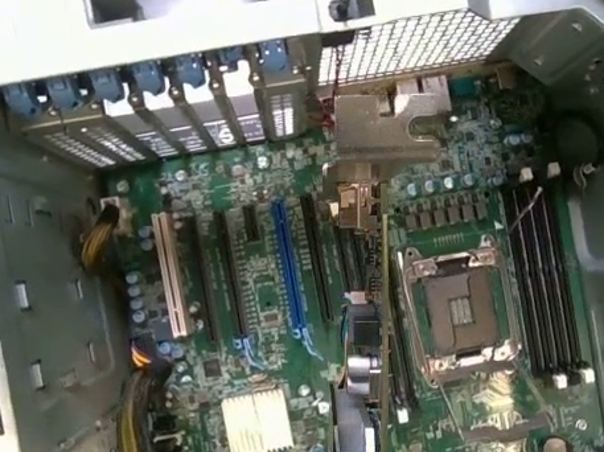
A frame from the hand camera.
From the image, the width of the CPU socket is estimated at 7.8 cm.
Taking depth into account, the CPU socket at pixel (x=463, y=340) and the motherboard at pixel (x=239, y=267) are 16.7 cm apart.
In camera coordinates, the CPU socket has a depth of 37.2 cm.
